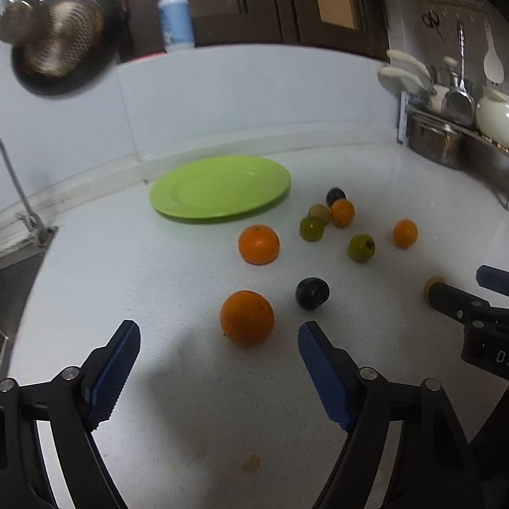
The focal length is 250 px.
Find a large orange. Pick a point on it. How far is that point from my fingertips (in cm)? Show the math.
Where the fingertips would meet: at (218, 322), depth: about 13.1 cm
Large orange: at (247, 320), depth: about 15.9 cm
Forward = object depth - fingertip depth = 15.9 - 13.1 = 2.8 cm
Right of the fingertips: about 1.9 cm
Down from the fingertips: about 0.6 cm
Distance = sqrt(forward^2 + right^2 + down^2) = sqrt(2.8^2 + 1.9^2 + 0.6^2) = 3.4 cm
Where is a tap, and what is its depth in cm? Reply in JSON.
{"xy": [32, 220], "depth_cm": 35.5}
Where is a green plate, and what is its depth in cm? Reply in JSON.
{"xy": [225, 185], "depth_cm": 38.0}
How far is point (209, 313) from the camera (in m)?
0.207
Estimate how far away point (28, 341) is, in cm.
20.0
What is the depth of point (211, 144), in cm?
45.5
